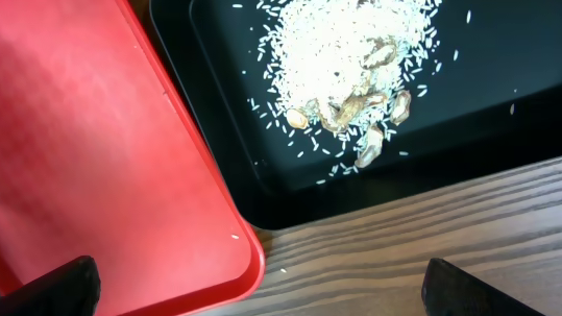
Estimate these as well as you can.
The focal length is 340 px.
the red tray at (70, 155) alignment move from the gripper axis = 17.4 cm left; 6.1 cm down
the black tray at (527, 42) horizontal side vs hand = Right
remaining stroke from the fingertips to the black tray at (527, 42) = 14.9 cm
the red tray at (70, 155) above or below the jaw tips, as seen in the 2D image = Above
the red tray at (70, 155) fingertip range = 27.4 cm
